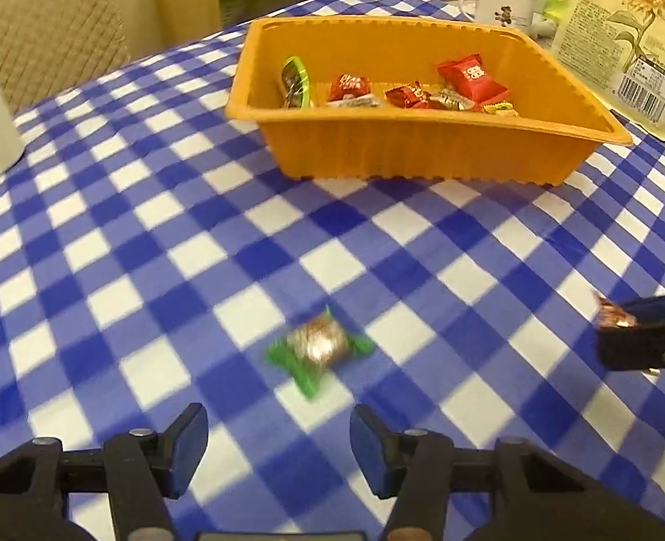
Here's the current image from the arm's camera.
measured depth of point (443,467): 82 mm.
point (158,23) depth estimate: 1126 mm.
point (565,406) z-depth: 194 mm.
sensor-to-point (212,127) distance: 349 mm.
viewer distance to point (571,256): 261 mm.
depth reading for point (507,12): 481 mm.
d(point (443,467), point (565,406)): 150 mm.
